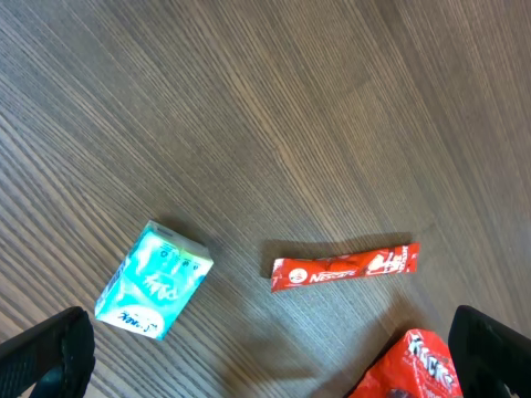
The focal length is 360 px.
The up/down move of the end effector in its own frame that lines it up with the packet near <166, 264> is 7.5 centimeters down.
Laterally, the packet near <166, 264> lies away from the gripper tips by 7.1 centimeters to the left.
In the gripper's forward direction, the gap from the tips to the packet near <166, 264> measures 12.9 centimeters.
